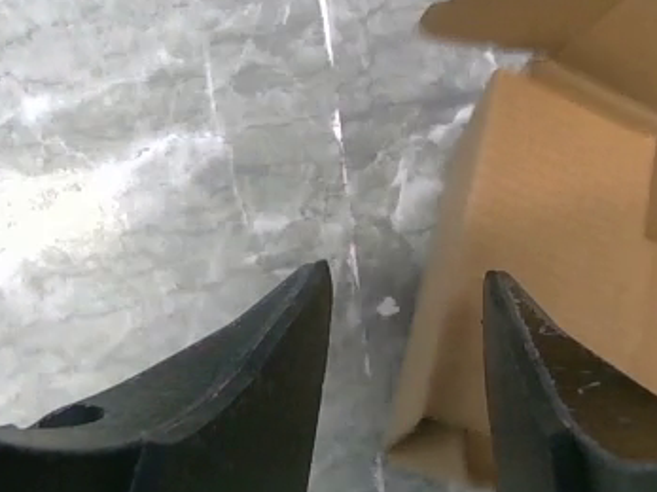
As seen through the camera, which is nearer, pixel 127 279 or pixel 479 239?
pixel 479 239

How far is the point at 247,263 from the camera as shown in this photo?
21.8 centimetres

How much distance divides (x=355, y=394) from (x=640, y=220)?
9.6 centimetres

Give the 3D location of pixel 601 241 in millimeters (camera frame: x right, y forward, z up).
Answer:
(68, 178, 1)

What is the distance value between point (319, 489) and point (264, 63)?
125 mm

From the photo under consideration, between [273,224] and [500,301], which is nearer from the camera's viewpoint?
[500,301]

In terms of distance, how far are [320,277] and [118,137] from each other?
10.1cm

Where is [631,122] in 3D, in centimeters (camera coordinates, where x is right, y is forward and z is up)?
(7.9, 18.4, 3.2)

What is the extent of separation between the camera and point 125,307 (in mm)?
211

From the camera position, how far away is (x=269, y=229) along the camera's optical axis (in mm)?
219

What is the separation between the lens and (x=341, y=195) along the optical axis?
8.80 inches

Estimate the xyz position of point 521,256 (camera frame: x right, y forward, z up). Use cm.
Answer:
(4.6, 17.2, -0.3)

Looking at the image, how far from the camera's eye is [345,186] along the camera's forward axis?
0.224 m

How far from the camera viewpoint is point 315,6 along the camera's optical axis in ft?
0.733

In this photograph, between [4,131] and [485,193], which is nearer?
[485,193]

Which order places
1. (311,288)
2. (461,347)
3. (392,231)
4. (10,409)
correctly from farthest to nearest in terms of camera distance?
(392,231)
(10,409)
(461,347)
(311,288)

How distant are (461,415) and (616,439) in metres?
0.099

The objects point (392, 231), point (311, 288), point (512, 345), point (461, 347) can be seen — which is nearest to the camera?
point (512, 345)

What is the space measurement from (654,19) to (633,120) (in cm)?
3.6

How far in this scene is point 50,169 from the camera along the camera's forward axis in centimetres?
20.8

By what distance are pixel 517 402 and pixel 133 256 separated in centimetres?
15.1

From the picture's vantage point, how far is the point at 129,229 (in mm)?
212

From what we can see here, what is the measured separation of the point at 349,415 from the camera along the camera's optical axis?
0.729 feet
